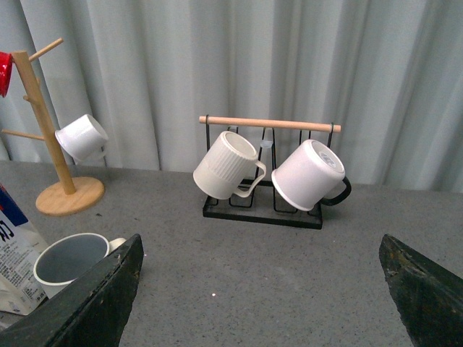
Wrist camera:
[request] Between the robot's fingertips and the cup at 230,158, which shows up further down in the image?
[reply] The robot's fingertips.
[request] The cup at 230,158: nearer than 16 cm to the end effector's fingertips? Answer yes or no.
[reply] No.
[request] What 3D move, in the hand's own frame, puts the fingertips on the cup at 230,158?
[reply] Left: 1.2 cm; down: 14.0 cm; forward: 34.7 cm.
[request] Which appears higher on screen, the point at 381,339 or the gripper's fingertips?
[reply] The gripper's fingertips.
